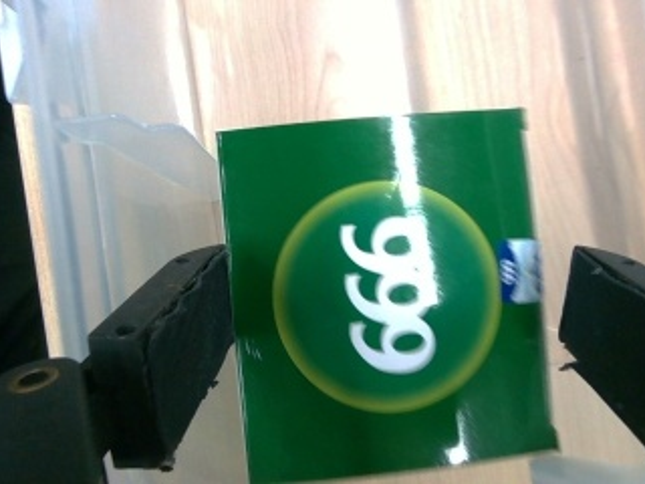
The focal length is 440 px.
**Question:** green box visible? Answer in JSON.
**Answer:** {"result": true}

**Question:** What's the z-distance of the spot at pixel column 400, row 412 from the camera in cm? Answer in JSON.
**Answer:** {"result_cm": 10.3}

**Question:** Where along the depth axis is the spot at pixel column 208, row 132, counting from the camera in cm? Answer in JSON.
**Answer:** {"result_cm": 18.9}

